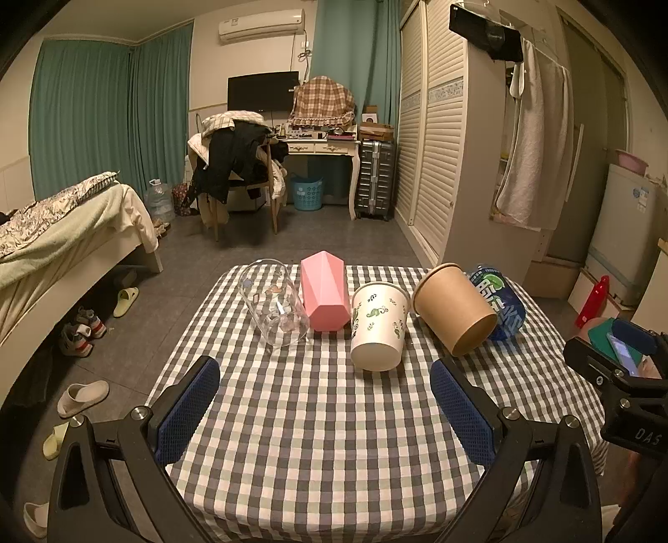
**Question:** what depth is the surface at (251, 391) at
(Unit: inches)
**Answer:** The surface at (251, 391) sits about 9.5in away.

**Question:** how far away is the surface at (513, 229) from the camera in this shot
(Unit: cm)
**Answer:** Maybe 104.7cm.

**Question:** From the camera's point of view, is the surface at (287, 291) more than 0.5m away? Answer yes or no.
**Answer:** no

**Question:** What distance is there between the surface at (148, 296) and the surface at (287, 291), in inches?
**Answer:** Close to 50.8in.

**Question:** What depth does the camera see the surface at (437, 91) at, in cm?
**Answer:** 118.5cm, roughly.

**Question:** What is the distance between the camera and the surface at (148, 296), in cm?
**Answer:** Looks like 118.9cm.

